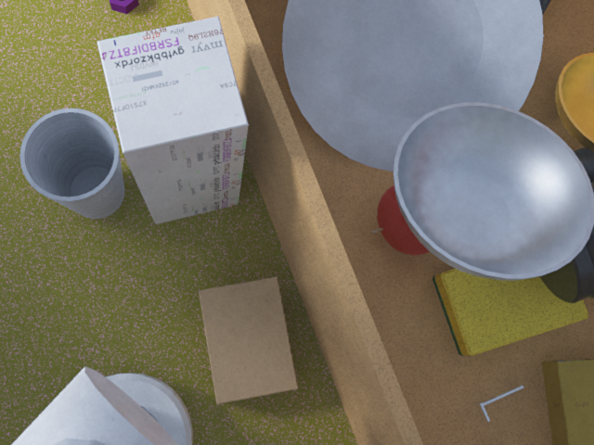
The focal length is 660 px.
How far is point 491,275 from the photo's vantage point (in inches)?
17.44

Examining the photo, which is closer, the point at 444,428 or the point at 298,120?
the point at 444,428

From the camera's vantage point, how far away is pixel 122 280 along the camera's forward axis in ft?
1.825

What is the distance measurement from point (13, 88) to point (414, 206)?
0.365m

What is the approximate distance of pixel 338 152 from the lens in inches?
23.59

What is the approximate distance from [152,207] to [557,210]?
0.305 m

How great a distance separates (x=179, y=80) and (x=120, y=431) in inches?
7.80

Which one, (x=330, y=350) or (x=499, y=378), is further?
(x=499, y=378)

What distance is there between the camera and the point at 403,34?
23.19 inches

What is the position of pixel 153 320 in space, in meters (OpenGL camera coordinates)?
(-0.120, -0.082, -0.553)

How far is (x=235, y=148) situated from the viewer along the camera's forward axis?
424mm

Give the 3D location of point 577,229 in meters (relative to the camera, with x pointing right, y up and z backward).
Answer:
(0.198, -0.005, -0.481)

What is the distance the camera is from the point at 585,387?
0.552 m

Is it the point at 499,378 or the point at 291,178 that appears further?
the point at 499,378

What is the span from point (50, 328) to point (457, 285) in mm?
340

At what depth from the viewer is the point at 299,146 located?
420mm

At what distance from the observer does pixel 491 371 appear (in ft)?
1.884
